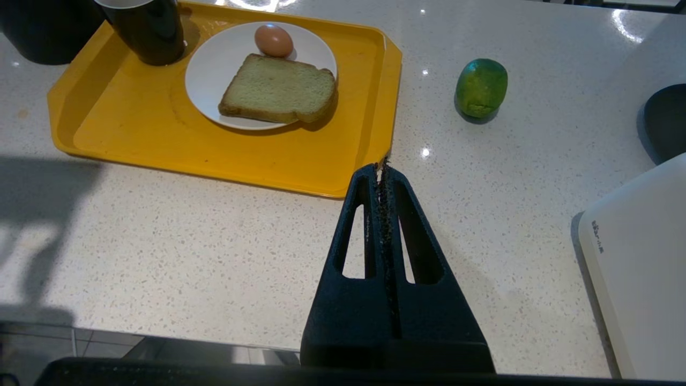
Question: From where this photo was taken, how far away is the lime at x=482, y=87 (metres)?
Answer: 0.420m.

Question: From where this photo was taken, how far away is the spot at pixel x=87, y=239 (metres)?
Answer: 0.368m.

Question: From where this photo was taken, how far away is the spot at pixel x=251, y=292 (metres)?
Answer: 0.349m.

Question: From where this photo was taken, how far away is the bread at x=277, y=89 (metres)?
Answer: 0.435m.

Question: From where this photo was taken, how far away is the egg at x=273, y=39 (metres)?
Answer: 0.466m.

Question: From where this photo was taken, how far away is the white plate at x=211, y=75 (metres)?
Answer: 0.466m.

